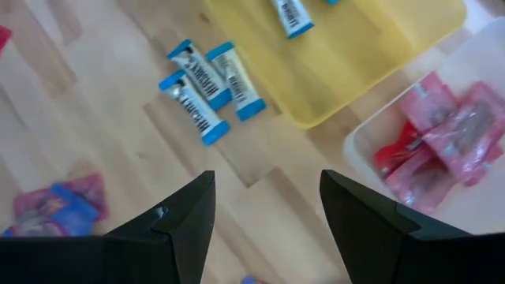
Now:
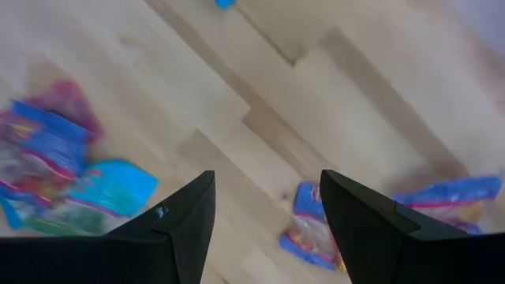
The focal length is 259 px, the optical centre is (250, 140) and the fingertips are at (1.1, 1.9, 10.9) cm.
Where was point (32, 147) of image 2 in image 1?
[55, 218]
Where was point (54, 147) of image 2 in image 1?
[70, 220]
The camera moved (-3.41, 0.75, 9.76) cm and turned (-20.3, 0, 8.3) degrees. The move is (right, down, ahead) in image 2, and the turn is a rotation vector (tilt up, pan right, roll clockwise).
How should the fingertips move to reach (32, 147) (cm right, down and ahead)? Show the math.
In image 1: (55, 218)
Lens distortion: small
With the camera's turn undone = (55, 218) rotated by (20.3, 0, -8.3) degrees = (72, 150)
Disparity in x = 72 - 32 = 40 px
Pixels from centre = 72 - 250 = -178 px
Depth = (focal length · move right - pixels from centre · move ahead) / disparity = (259 · (-3.41) - (-178) · 9.76) / 40 = (-883.19 - (-1737.28)) / 40 = 854.09 / 40 = 21.4 cm
Right of the camera ≈ -18.2 cm
Down from the camera ≈ 0.5 cm
From the fingertips = (right, down, depth) - fingertips = (-18.2, 0.5, 21.4) - (1.1, 1.9, 10.9) = (-19.3, -1.4, 10.5) cm
Between the fingers? no
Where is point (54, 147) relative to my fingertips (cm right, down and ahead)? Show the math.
In image 1: (70, 220)
Lens distortion: small
With the camera's turn undone = (70, 220) rotated by (20.3, 0, -8.3) degrees = (87, 150)
Disparity in x = 87 - 54 = 33 px
Pixels from centre = 87 - 250 = -163 px
Depth = (focal length · move right - pixels from centre · move ahead) / disparity = (259 · (-3.41) - (-163) · 9.76) / 33 = (-883.19 - (-1590.88)) / 33 = 707.69 / 33 = 21.4 cm
Right of the camera ≈ -16.4 cm
Down from the camera ≈ 0.6 cm
From the fingertips = (right, down, depth) - fingertips = (-16.4, 0.6, 21.4) - (1.1, 1.9, 10.9) = (-17.5, -1.3, 10.5) cm
Between the fingers? no
